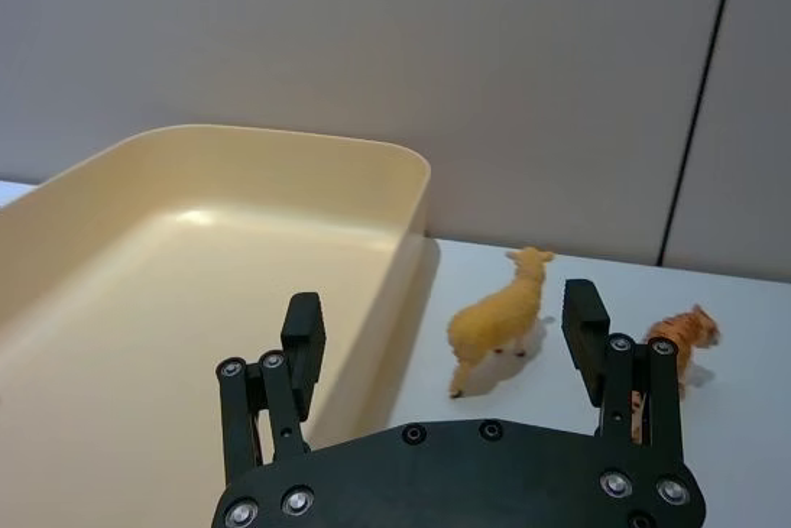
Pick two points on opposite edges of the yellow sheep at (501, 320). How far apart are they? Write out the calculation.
Physical size ≈ 8.7 cm
Endpoints: (451, 379), (546, 269)
Size in pixels = √((546 − 451)² + (379 − 269)²) = 145 px
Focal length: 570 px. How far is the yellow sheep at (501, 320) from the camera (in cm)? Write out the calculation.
Depth = focal length × physical size / size in pixels = 570 × 8.7 / 145 = 34.2 cm
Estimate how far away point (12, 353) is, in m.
0.34
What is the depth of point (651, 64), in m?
0.40
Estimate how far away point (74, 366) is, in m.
0.34
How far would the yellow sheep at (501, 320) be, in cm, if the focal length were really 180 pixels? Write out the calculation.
Depth = focal length × physical size / size in pixels = 180 × 8.7 / 145 = 10.8 cm
